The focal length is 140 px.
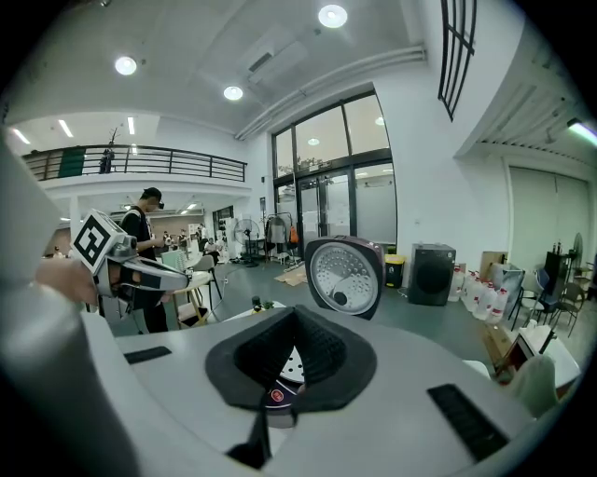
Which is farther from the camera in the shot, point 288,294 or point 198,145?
point 198,145

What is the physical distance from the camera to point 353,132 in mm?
2795

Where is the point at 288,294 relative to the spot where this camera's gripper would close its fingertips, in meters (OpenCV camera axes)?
(-0.119, 0.995, 2.274)

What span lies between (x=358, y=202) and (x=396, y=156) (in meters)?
1.264

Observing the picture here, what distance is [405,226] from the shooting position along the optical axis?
2.255 m

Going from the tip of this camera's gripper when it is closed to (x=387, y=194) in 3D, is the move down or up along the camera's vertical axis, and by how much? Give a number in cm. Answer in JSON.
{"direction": "up", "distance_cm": 91.4}

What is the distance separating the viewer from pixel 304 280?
9.476 feet

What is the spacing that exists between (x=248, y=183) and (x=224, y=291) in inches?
144.95

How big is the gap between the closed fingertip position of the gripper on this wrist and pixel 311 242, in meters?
0.343

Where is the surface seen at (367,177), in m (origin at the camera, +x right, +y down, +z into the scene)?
(1.578, -1.293, 2.806)

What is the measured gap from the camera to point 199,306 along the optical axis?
1.453m

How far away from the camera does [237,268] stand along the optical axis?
12.751ft

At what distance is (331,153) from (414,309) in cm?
364.8

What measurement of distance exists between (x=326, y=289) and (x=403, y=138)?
3263 mm

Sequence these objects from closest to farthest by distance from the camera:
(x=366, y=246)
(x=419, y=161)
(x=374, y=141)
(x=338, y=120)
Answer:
(x=366, y=246) → (x=419, y=161) → (x=374, y=141) → (x=338, y=120)

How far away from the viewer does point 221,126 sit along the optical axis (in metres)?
3.594

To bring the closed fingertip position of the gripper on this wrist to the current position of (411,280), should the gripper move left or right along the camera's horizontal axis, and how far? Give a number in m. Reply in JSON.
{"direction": "right", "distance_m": 1.716}

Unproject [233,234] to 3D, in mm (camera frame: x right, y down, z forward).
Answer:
(-2222, -49, 4812)

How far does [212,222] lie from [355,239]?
25.827 feet

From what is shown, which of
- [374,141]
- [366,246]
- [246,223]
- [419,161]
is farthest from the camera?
[246,223]

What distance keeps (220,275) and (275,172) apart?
3.579 meters

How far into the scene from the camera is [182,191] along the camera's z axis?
2.992 meters

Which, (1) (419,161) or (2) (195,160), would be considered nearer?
(1) (419,161)

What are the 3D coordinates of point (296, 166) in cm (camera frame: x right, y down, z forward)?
(1.0, -205.1, 391.7)

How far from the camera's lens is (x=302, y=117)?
3495 millimetres

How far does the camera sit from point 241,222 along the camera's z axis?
4564mm

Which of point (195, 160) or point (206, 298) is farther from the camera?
point (195, 160)
